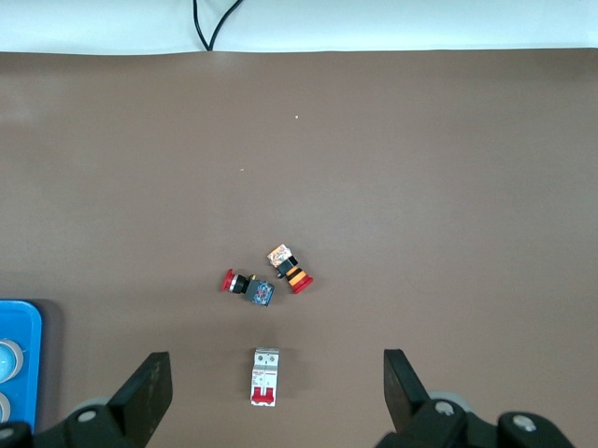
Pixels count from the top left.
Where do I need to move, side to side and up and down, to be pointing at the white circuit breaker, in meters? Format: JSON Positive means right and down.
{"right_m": -0.035, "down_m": 0.197}
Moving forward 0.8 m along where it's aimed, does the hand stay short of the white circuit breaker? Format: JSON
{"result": false}
